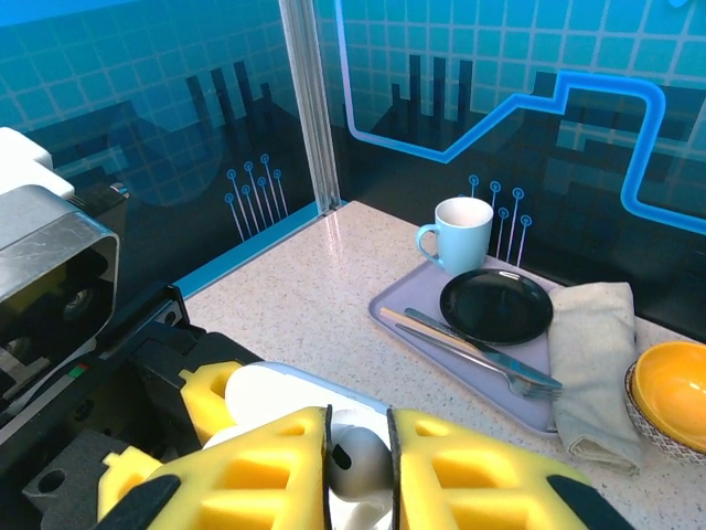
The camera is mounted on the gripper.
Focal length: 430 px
(1) what depth is the surface at (66, 299) at
Solution: 4.0 in.
(2) Checking: how far is the surface at (547, 383) from my camera right now?
Solution: 19.6 in.
(3) How far is it from the surface at (453, 186) over to the surface at (547, 383)?
Solution: 13.5 in.
(4) The surface at (453, 186) is how far from the camera?
Solution: 27.7 in.
(5) Is the surface at (209, 204) further away from the camera than the surface at (447, 401)? (yes/no)
Solution: Yes.
